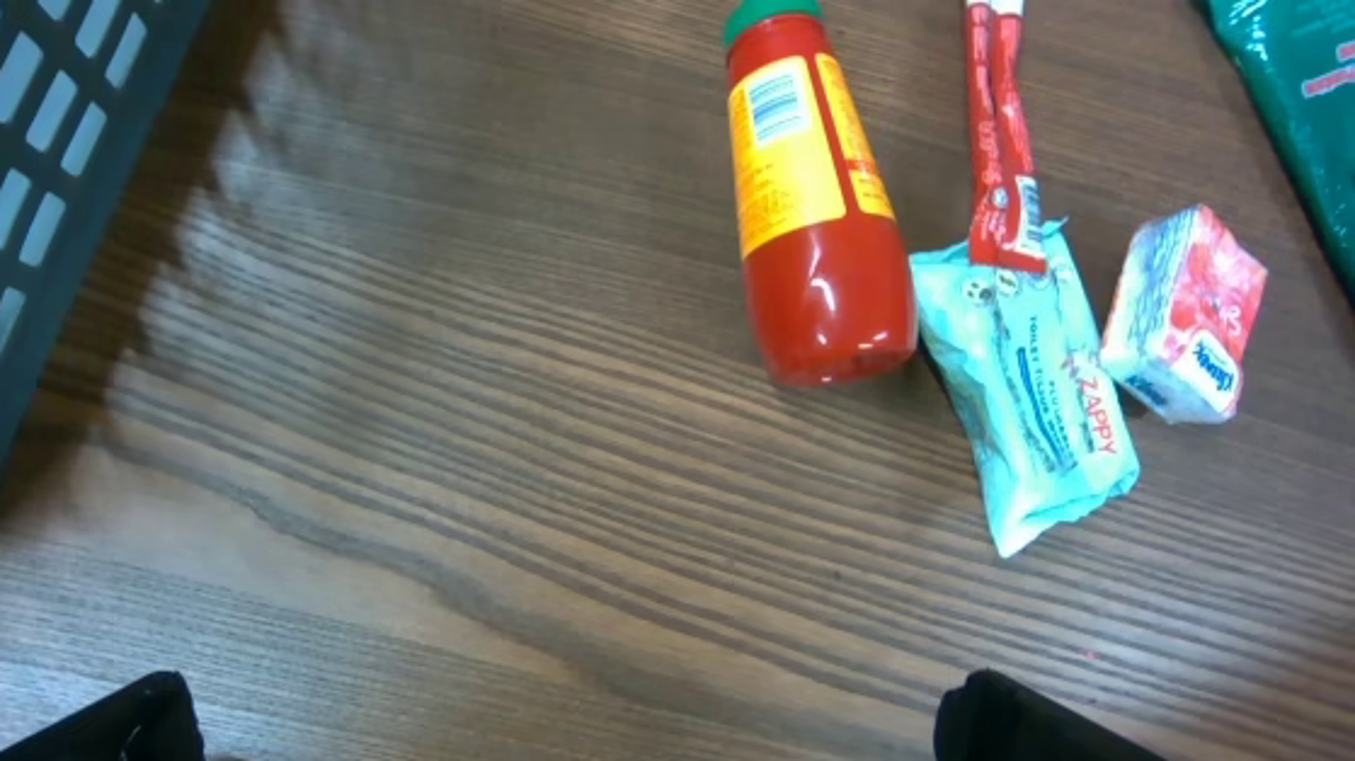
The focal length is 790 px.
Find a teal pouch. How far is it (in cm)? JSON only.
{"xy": [1007, 323], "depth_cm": 31.2}
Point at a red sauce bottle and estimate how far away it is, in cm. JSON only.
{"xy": [830, 279], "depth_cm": 28.4}
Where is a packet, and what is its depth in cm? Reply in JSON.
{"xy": [1191, 282], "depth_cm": 30.6}
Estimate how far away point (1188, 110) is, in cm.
35.2
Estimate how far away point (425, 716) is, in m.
0.324
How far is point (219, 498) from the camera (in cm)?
32.8
